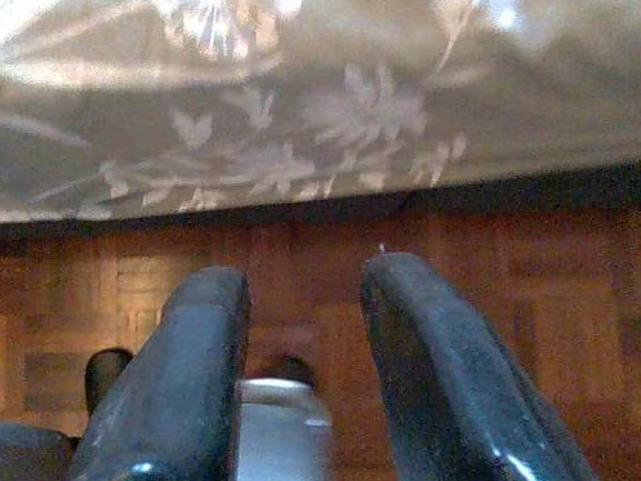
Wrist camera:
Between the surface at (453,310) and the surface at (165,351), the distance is 40 mm.
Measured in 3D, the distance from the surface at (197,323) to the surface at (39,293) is 704 mm.
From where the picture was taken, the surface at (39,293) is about 674 mm away.
